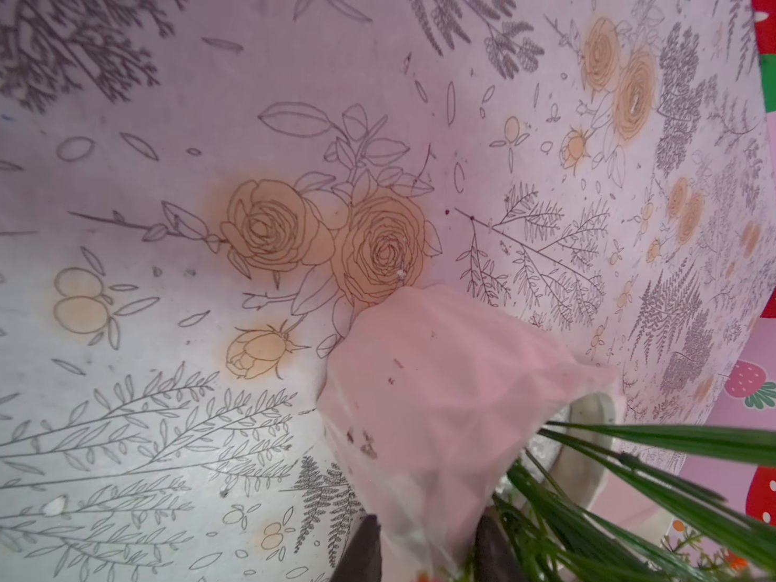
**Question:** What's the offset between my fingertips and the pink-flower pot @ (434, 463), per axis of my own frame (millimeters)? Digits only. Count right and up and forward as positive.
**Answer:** [1, 20, 2]

